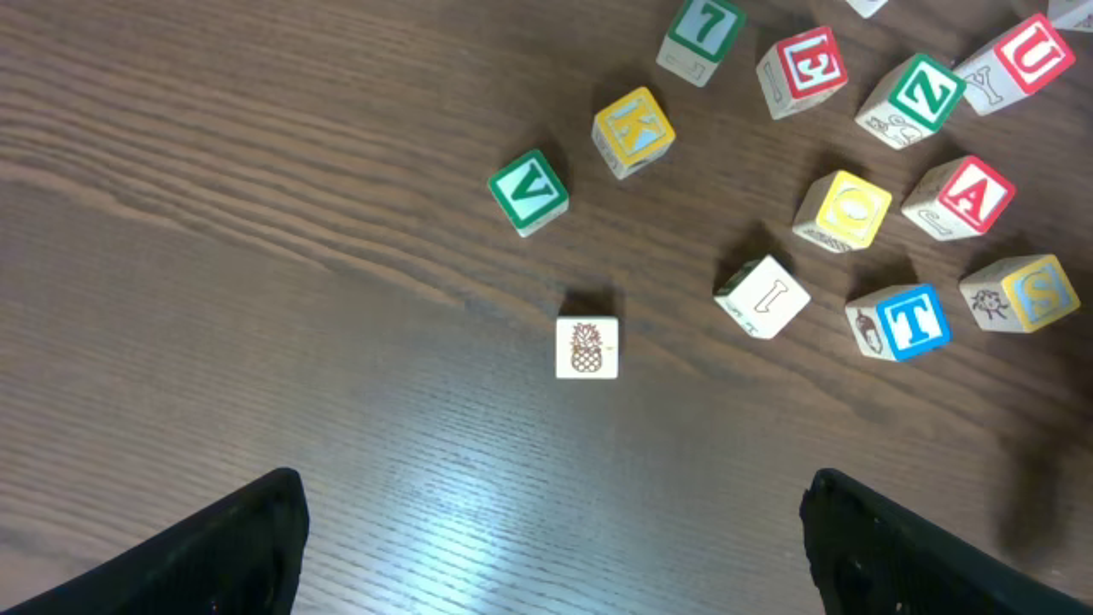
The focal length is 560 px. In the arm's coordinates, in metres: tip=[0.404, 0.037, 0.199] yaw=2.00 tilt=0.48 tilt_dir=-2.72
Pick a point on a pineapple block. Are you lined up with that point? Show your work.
Pineapple block: at (586, 359)
Spot straight below the gripper: (546, 379)
Offset right in the picture ≈ 0.019 m
Offset up in the picture ≈ 0.013 m
Picture right, in the arm's axes = (cos(yaw), sin(yaw)) = (cos(2.00), sin(2.00)) = (-0.416, 0.909)
Picture up, in the arm's axes = (-sin(yaw), cos(yaw)) = (-0.909, -0.416)
Move = offset right × picture right + offset up × picture up = 0.019 × (-0.416, 0.909) + 0.013 × (-0.909, -0.416) = (-0.020, 0.012) m
Goal = tip + move = (0.404, 0.037) + (-0.020, 0.012) = (0.384, 0.049) m
Length of the move = √((-0.020)² + 0.012²) = 0.023 m
Lined up (within 0.02 m)? 0.023 ≥ 0.02, so no
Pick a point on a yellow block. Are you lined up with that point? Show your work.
Yellow block: at (856, 202)
Spot straight below the gripper: (546, 379)
Offset right in the picture ≈ 0.150 m
Offset up in the picture ≈ 0.092 m
Picture right, in the arm's axes = (cos(yaw), sin(yaw)) = (cos(2.00), sin(2.00)) = (-0.416, 0.909)
Picture up, in the arm's axes = (-sin(yaw), cos(yaw)) = (-0.909, -0.416)
Move = offset right × picture right + offset up × picture up = 0.150 × (-0.416, 0.909) + 0.092 × (-0.909, -0.416) = (-0.146, 0.098) m
Goal = tip + move = (0.404, 0.037) + (-0.146, 0.098) = (0.258, 0.135) m
Length of the move = √((-0.146)² + 0.098²) = 0.176 m
Lined up (within 0.02 m)? 0.176 ≥ 0.02, so no
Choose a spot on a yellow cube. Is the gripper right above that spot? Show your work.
Yellow cube: at (632, 128)
Spot straight below the gripper: (546, 379)
Offset right in the picture ≈ 0.040 m
Offset up in the picture ≈ 0.126 m
Picture right, in the arm's axes = (cos(yaw), sin(yaw)) = (cos(2.00), sin(2.00)) = (-0.416, 0.909)
Picture up, in the arm's axes = (-sin(yaw), cos(yaw)) = (-0.909, -0.416)
Move = offset right × picture right + offset up × picture up = 0.040 × (-0.416, 0.909) + 0.126 × (-0.909, -0.416) = (-0.131, -0.016) m
Goal = tip + move = (0.404, 0.037) + (-0.131, -0.016) = (0.273, 0.021) m
Length of the move = √((-0.131)² + (-0.016)²) = 0.132 m
Lined up (within 0.02 m)? 0.132 ≥ 0.02, so no
